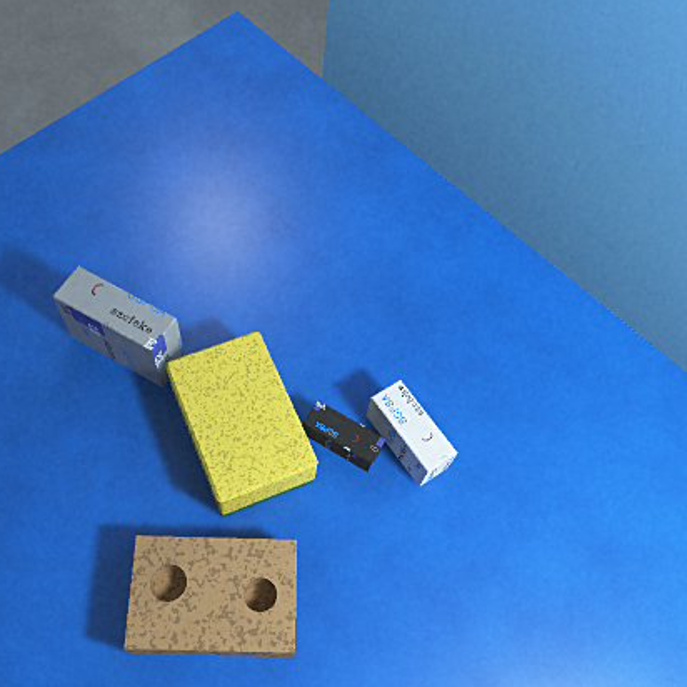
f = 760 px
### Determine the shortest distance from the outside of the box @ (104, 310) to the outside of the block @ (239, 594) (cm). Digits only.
12

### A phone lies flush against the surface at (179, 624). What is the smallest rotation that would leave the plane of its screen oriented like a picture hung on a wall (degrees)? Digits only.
90

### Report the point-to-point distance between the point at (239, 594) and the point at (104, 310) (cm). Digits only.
21

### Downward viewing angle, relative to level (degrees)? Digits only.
61

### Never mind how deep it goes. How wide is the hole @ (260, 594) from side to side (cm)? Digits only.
2

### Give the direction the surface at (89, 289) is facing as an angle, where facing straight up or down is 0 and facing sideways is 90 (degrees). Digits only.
0

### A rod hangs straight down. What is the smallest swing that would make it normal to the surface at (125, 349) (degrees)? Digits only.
90

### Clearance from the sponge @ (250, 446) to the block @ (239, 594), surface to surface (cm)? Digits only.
2

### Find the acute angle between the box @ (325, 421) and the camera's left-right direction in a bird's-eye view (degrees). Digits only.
30

